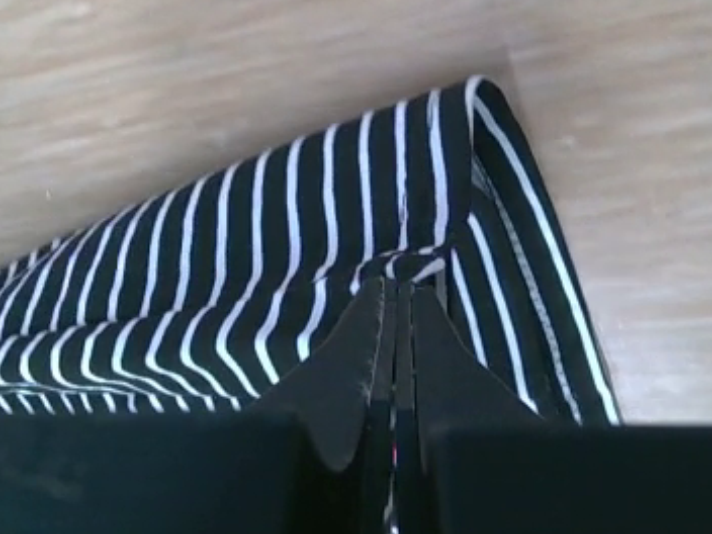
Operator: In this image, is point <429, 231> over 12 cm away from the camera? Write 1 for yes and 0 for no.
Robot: 1
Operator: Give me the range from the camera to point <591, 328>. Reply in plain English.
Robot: The z-distance from the camera to point <591, 328> is 21.1 cm.
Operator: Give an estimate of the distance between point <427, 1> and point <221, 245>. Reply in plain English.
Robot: The real-world distance between point <427, 1> and point <221, 245> is approximately 9.3 cm.
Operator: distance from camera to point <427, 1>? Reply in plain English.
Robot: Point <427, 1> is at a depth of 20.2 cm.
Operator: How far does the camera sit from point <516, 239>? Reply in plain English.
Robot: Relative to the camera, point <516, 239> sits at a depth of 20.8 cm.
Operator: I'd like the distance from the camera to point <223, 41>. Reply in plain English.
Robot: The camera depth at point <223, 41> is 22.7 cm.
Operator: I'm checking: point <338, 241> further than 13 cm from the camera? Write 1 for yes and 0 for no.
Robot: 1
